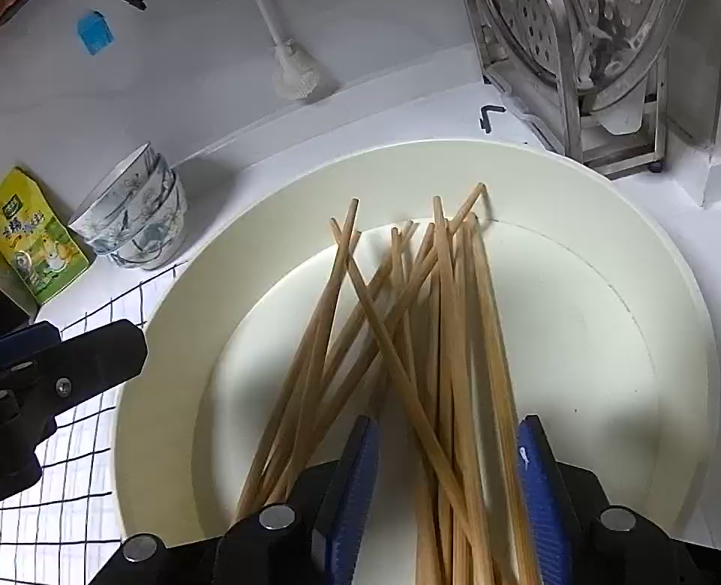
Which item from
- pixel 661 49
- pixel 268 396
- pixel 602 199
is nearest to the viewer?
pixel 661 49

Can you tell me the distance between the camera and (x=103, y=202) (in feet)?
1.227

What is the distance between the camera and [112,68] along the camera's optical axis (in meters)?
0.412

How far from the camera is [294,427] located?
243 mm

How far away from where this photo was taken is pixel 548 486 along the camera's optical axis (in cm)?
8.2

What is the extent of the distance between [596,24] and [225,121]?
39.7 cm

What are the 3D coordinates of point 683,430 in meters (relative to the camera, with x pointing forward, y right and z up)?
(0.136, 0.119, -0.051)

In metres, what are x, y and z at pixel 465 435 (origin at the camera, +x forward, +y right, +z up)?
(0.201, 0.047, -0.066)

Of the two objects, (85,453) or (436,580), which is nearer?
(436,580)

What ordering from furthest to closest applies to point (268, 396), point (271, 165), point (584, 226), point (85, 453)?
point (271, 165) → point (85, 453) → point (268, 396) → point (584, 226)

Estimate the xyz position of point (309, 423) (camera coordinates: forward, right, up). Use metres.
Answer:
(0.240, -0.029, -0.069)

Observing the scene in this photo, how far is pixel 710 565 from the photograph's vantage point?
54mm

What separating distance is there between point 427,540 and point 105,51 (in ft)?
1.735

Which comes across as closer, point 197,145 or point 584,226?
point 584,226

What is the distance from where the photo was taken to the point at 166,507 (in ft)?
0.715

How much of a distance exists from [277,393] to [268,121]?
332 mm

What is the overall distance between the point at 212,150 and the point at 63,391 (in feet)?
1.445

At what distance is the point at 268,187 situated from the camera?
46.9cm

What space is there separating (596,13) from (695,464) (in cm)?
23.9

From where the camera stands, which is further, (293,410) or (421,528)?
(293,410)

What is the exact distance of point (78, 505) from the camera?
0.311m

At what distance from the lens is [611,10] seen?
18.5 centimetres

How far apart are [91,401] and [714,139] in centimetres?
55.3
